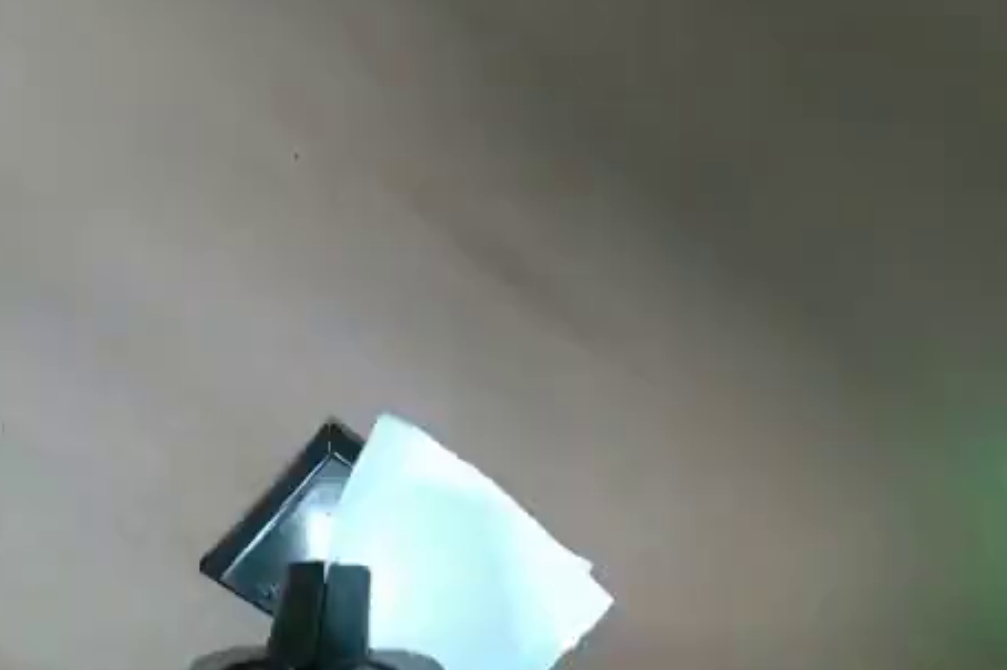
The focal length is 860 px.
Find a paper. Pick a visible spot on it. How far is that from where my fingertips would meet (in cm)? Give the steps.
Where the fingertips would meet: at (333, 604), depth ≈ 15.6 cm
Paper: at (477, 589), depth ≈ 21.5 cm
Ahead = object depth - fingertip depth = 21.5 - 15.6 = 5.9 cm
Right of the fingertips ≈ 3.3 cm
Down from the fingertips ≈ 1.7 cm
Total distance = √(ahead² + right² + down²) = √(5.9² + 3.3² + 1.7²) = 7.0 cm
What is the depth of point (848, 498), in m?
0.570
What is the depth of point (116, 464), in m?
0.527
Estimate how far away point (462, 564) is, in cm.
21.8
